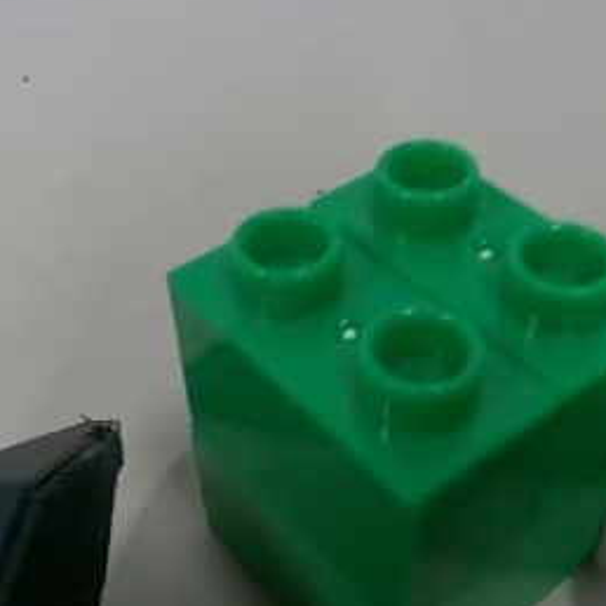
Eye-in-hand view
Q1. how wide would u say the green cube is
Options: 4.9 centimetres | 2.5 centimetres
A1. 4.9 centimetres

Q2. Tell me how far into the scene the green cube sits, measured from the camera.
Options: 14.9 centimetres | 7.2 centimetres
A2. 7.2 centimetres

